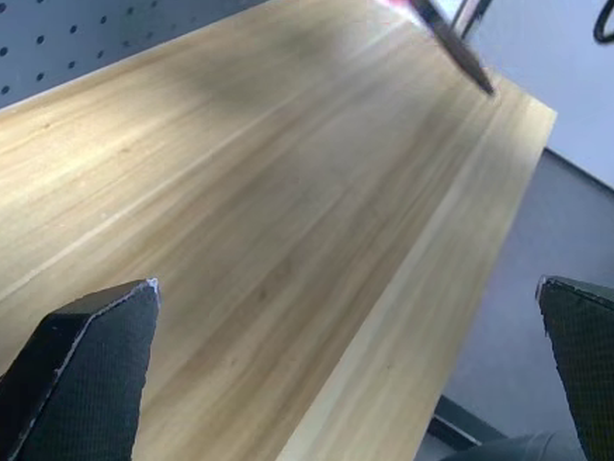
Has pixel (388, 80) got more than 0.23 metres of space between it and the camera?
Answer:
Yes.
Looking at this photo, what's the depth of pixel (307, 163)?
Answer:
Looking through the camera, pixel (307, 163) is about 0.389 metres away.
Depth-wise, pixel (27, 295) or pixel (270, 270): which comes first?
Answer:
Out of pixel (27, 295) and pixel (270, 270), closest to the camera is pixel (27, 295).
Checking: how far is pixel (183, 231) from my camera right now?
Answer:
The camera depth at pixel (183, 231) is 0.310 metres.
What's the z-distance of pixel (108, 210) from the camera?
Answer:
The distance between the lens and pixel (108, 210) is 0.301 metres.
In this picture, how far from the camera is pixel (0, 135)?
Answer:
Pixel (0, 135) has a depth from the camera of 0.311 metres.
